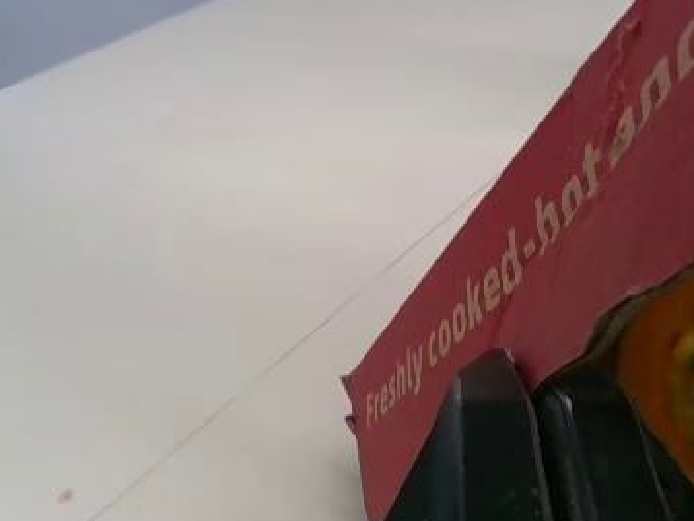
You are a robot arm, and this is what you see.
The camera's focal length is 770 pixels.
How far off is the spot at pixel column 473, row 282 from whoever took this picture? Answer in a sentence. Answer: The camera is separated from the spot at pixel column 473, row 282 by 132 millimetres.
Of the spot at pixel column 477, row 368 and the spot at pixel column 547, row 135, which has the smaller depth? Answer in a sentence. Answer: Out of the spot at pixel column 477, row 368 and the spot at pixel column 547, row 135, closest to the camera is the spot at pixel column 477, row 368.
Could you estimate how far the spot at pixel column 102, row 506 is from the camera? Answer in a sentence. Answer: The spot at pixel column 102, row 506 sits 244 millimetres from the camera.
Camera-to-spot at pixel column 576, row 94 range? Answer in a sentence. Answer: Seen from the camera, the spot at pixel column 576, row 94 lies at a depth of 107 millimetres.
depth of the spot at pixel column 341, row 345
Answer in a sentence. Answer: The camera sees the spot at pixel column 341, row 345 at a depth of 284 millimetres.
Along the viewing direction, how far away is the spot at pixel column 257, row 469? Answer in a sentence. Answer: Measured from the camera, the spot at pixel column 257, row 469 is 241 millimetres away.
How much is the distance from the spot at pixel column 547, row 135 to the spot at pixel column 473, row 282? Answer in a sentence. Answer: Measured in 3D, the distance from the spot at pixel column 547, row 135 to the spot at pixel column 473, row 282 is 30 millimetres.
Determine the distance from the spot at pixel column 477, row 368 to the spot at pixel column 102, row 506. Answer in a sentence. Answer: The Euclidean distance from the spot at pixel column 477, row 368 to the spot at pixel column 102, row 506 measures 189 millimetres.
